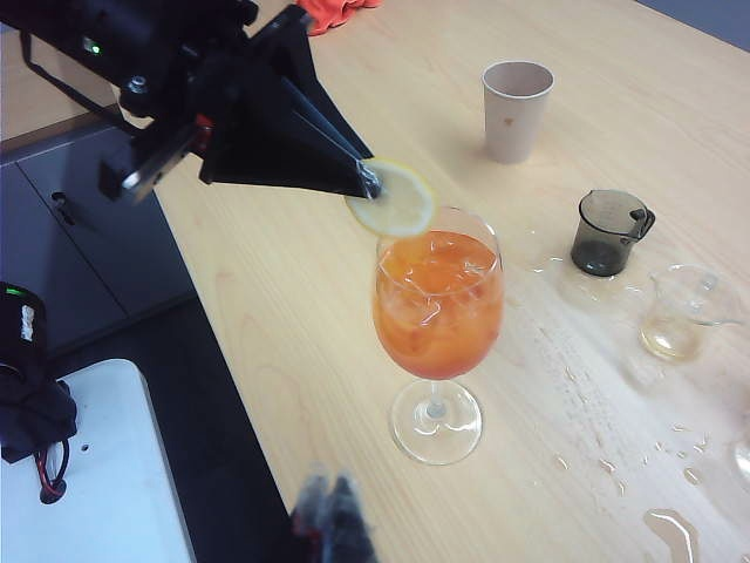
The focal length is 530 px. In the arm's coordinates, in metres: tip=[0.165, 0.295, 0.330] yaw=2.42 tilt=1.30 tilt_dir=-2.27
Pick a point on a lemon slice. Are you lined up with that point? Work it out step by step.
Lemon slice: at (402, 211)
Where the gripper would land if lowered straight down: below the picture
Error right in the picture ~ 0.011 m
Error up in the picture ~ 0.168 m
Picture right, in the arm's axes = (cos(yaw), sin(yaw)) = (cos(2.42), sin(2.42)) = (-0.751, 0.661)
Picture up, in the arm's axes = (-sin(yaw), cos(yaw)) = (-0.661, -0.751)
Move = error right * picture right + error up * picture up = 0.011 * (-0.751, 0.661) + 0.168 * (-0.661, -0.751) = (-0.119, -0.119) m
Target = tip + move = (0.165, 0.295) + (-0.119, -0.119) = (0.046, 0.176) m
Distance to move = sqrt((-0.119)**2 + (-0.119)**2) = 0.168 m
Lined up (within 0.02 m)? 0.168 >= 0.02, so no
